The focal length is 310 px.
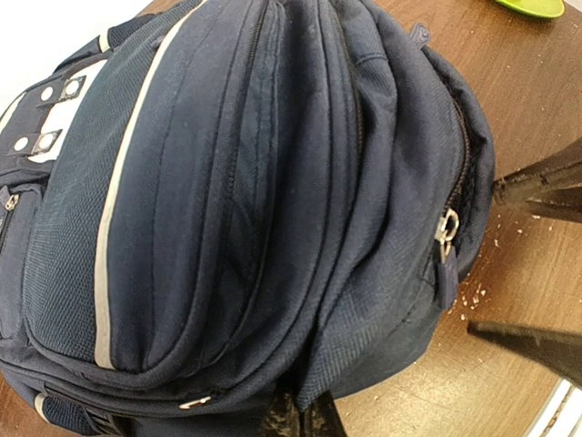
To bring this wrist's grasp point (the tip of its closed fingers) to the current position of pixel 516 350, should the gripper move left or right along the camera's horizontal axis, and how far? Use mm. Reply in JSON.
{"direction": "right", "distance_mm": 67}

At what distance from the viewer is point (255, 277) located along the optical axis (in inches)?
3.47

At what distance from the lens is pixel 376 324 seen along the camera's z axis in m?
0.07

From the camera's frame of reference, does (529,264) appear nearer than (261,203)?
No

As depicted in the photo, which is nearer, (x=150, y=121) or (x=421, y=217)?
(x=421, y=217)

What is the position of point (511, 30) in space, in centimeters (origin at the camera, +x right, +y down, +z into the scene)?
(25.2, -23.3, 25.0)

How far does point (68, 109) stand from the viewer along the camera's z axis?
192 mm

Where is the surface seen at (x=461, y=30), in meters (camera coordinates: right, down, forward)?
(0.180, -0.218, 0.258)

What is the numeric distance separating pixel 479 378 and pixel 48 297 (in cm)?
25.3

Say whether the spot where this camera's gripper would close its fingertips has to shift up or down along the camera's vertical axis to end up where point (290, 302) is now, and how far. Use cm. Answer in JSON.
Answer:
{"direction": "up", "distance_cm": 3.4}

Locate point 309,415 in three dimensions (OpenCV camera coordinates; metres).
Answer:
(0.003, 0.048, 0.068)

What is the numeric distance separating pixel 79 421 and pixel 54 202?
0.15 meters

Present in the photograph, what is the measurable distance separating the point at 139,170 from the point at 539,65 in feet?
1.26

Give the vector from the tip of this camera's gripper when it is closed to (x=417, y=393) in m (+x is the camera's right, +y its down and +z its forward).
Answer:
(0.081, 0.061, 0.085)

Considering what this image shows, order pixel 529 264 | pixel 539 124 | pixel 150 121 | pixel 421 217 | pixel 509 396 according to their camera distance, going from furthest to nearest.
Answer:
pixel 539 124, pixel 529 264, pixel 509 396, pixel 150 121, pixel 421 217

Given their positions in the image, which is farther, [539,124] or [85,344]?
[539,124]

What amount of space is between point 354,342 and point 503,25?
39.8 centimetres

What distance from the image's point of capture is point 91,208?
9.7 cm

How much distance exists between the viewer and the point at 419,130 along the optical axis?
3.40 inches

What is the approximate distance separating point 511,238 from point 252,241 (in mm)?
205

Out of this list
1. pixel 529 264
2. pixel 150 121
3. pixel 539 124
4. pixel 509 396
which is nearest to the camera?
pixel 150 121

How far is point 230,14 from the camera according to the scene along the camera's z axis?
0.367ft

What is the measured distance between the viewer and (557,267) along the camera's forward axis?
0.18 meters

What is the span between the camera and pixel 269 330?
3.10 inches

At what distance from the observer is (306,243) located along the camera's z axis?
0.266ft

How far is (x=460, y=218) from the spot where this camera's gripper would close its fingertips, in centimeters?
8.8

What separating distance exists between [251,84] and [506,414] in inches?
10.24
